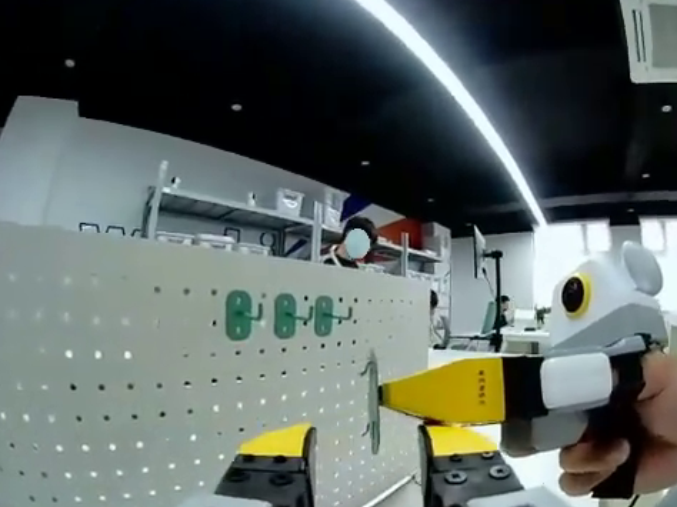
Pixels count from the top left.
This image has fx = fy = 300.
The pegboard at (117, 407) is how far from the camera? A rough figure will do. Approximately 0.17 m.
Give the depth of the spot at pixel (389, 446) relative to the camera. A rough figure will do. Looks like 0.39 m.
The spot at pixel (176, 453) or the spot at pixel (569, 409), farther from camera? The spot at pixel (176, 453) is the more distant one.
From the camera, how far is the spot at pixel (114, 319)? A rough figure will do. About 0.18 m.
Determine whether the spot at pixel (400, 403) is located at a distance greater than 0.06 m from the camera. Write 1 for yes and 0 for no. 1
I'd like the distance from the camera to the spot at pixel (464, 240). A rough figure will do. 5.35 m, roughly.
How far does the spot at pixel (393, 444) lie from the point of view of this shot? A rough figure will do. Its depth is about 0.40 m.
